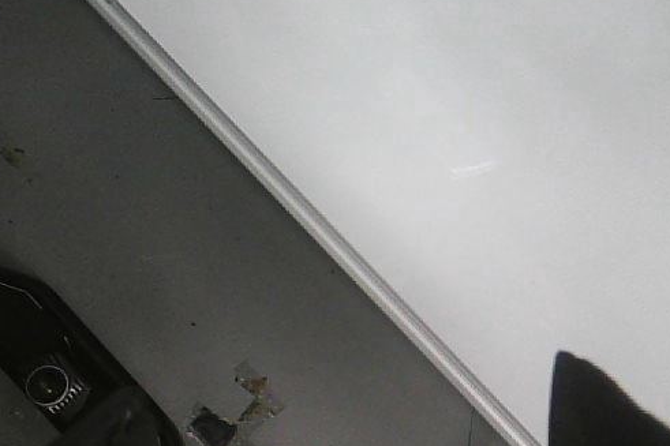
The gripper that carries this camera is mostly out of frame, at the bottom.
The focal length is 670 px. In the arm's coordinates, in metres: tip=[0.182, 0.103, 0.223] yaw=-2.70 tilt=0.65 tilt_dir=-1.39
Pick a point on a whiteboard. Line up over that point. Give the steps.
Whiteboard: pixel (532, 128)
Going straight down, the gripper lands at: (237, 434)
Offset right in the image ≈ 0.115 m
Offset up in the image ≈ 0.136 m
Image right, in the arm's axes = (cos(yaw), sin(yaw)) = (cos(-2.70), sin(-2.70)) = (-0.904, -0.427)
Image up, in the arm's axes = (-sin(yaw), cos(yaw)) = (0.427, -0.904)
Move = offset right * image right + offset up * image up = 0.115 * (-0.904, -0.427) + 0.136 * (0.427, -0.904) = (-0.046, -0.172) m
Target = tip + move = (0.182, 0.103) + (-0.046, -0.172) = (0.136, -0.069) m
Distance to move = sqrt((-0.046)^2 + (-0.172)^2) = 0.178 m
Lined up already (within 0.02 m)? 0.178 >= 0.02, so no
